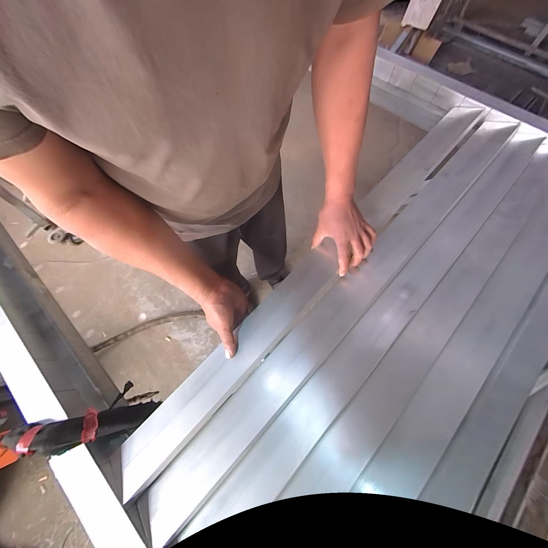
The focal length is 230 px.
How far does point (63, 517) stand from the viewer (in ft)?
3.153

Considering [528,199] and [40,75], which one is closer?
[40,75]

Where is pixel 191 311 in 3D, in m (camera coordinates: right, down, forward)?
(-0.471, 0.216, 1.309)

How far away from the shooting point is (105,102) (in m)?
0.175

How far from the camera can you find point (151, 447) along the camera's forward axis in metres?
0.383

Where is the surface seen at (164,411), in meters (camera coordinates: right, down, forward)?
(-0.199, 0.249, 0.418)

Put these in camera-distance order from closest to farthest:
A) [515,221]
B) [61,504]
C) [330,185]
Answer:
[330,185] → [515,221] → [61,504]

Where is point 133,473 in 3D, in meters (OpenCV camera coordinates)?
(-0.224, 0.318, 0.367)

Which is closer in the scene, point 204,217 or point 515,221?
point 204,217

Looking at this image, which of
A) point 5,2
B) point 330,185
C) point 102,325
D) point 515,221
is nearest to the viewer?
point 5,2

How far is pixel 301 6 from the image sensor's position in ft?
0.638

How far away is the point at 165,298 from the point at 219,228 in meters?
1.022

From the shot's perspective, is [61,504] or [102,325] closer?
[61,504]

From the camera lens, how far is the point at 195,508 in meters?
0.350

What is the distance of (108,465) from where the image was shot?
0.373 meters

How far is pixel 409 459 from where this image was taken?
38.1cm

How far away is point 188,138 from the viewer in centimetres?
23.1

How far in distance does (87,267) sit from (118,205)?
5.339ft

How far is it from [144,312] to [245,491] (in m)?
1.241

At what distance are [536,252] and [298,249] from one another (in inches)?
40.25

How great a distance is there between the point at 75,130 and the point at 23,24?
64mm

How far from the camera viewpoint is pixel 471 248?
0.503 meters

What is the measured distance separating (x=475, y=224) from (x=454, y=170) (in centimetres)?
15.9
